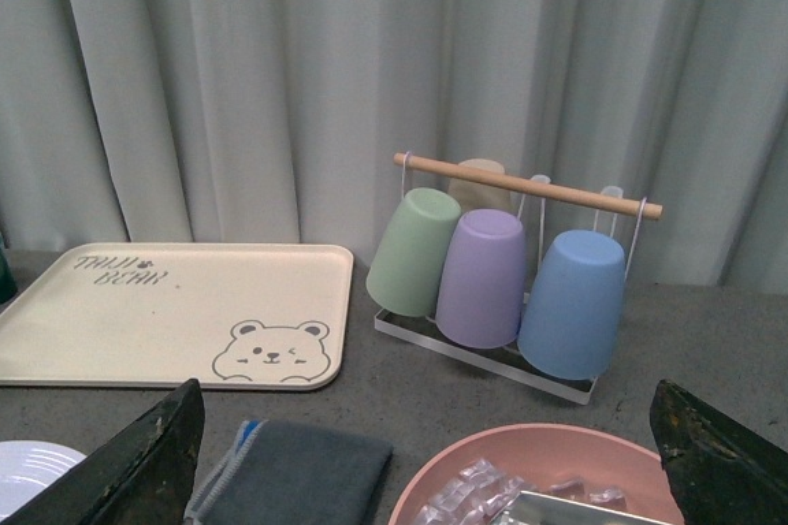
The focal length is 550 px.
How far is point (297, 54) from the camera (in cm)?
60.6
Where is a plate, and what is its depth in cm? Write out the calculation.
Location: (119, 313)
Opposite edges: (2, 312), (344, 318)
Span in pixels = sqrt((344 - 2)**2 + (318 - 312)**2) = 342 px
Physical span ~ 38.6 cm
Depth = focal length * physical span / span in pixels = 550 * 38.6 / 342 = 62.1 cm
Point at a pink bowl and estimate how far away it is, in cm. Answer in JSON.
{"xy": [542, 453], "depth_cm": 33.8}
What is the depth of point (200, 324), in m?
0.593
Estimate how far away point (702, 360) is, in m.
0.546
